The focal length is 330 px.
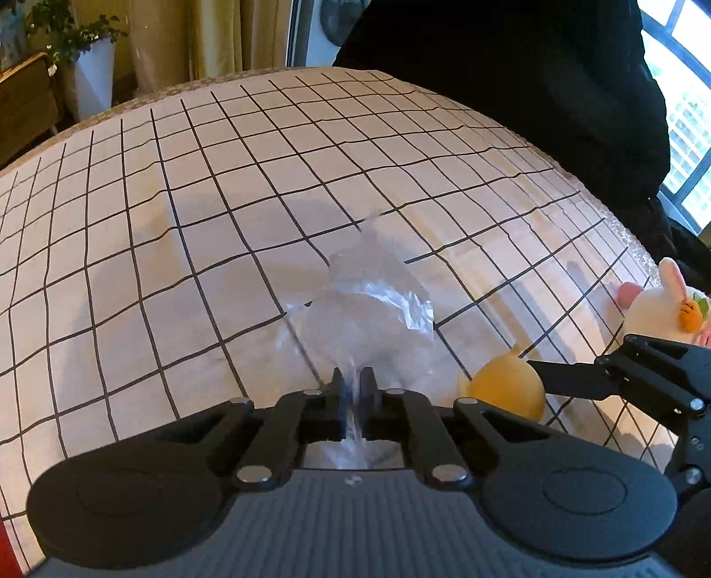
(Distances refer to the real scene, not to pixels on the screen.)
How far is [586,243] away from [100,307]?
0.423 metres

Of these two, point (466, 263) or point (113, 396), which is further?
point (466, 263)

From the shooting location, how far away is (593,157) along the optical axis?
34.0cm

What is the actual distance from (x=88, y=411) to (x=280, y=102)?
1.139ft

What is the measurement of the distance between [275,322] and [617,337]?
11.03 inches

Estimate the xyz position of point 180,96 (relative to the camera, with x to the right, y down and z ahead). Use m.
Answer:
(-0.211, -0.246, 0.315)

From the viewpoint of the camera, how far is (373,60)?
0.492 meters

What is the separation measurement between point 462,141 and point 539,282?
19.4 centimetres

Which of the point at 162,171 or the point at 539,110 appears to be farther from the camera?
the point at 539,110

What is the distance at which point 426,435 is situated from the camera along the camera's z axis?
0.241 ft

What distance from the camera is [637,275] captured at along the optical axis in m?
0.277

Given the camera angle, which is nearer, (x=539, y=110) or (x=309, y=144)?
(x=309, y=144)

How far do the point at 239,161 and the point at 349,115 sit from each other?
0.141m

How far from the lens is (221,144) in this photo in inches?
10.61

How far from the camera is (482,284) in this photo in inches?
8.85

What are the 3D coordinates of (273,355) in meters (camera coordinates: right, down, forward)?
(-0.042, 0.032, 0.175)

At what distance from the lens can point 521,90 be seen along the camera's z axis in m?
0.369

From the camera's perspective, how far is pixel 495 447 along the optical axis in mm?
64

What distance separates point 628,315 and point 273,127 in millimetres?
371

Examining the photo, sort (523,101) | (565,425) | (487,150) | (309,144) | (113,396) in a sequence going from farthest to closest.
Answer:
(523,101) → (487,150) → (309,144) → (565,425) → (113,396)

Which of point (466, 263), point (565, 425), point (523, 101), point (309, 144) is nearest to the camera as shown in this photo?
point (565, 425)

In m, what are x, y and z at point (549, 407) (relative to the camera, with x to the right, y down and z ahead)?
(0.128, 0.072, 0.181)

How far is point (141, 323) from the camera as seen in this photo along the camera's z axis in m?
0.170
